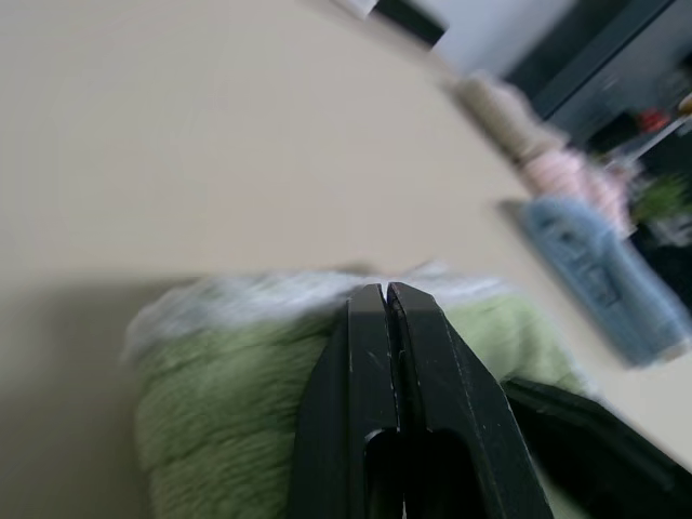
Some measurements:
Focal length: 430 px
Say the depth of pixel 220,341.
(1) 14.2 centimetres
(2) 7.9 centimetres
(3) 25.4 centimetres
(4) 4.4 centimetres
2
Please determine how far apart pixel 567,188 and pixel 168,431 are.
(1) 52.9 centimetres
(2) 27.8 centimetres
1
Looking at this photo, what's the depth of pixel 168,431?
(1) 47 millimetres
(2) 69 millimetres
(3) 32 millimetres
2
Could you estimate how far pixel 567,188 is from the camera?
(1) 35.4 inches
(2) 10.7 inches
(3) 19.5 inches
3
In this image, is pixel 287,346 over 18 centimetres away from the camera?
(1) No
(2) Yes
1
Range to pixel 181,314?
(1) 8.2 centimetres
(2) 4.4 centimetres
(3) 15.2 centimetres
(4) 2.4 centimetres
1
